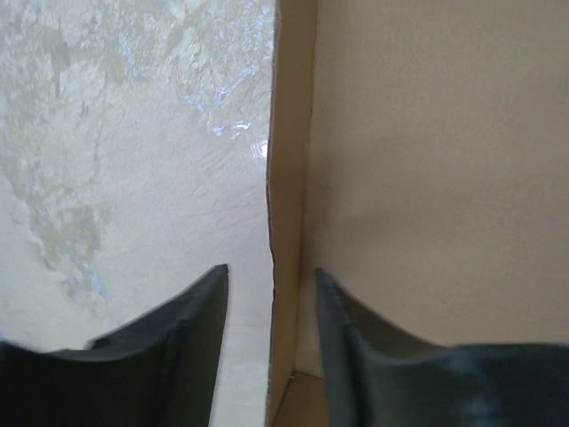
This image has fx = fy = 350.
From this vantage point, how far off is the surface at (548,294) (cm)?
Estimated at 17.6 centimeters.
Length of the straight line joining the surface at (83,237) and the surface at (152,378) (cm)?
I'd say 26.0 centimeters.
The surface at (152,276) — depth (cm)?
26.2 centimeters from the camera.
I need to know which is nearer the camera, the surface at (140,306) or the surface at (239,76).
The surface at (239,76) is nearer.
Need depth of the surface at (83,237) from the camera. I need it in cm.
Maybe 27.7 centimeters.
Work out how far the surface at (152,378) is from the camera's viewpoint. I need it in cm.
It's about 6.0 centimeters away.
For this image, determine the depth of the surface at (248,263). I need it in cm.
Estimated at 23.1 centimeters.
